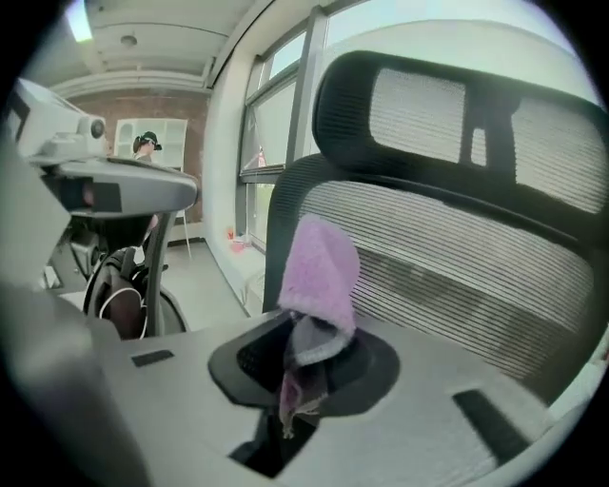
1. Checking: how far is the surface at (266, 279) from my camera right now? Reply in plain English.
Depth: 22.7 centimetres.
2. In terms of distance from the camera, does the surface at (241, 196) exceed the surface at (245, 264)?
yes
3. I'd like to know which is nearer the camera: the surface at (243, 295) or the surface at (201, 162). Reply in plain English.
The surface at (243, 295) is closest.
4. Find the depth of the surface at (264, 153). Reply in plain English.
127.3 centimetres from the camera.
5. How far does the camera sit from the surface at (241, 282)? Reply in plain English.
Its depth is about 92.3 centimetres.
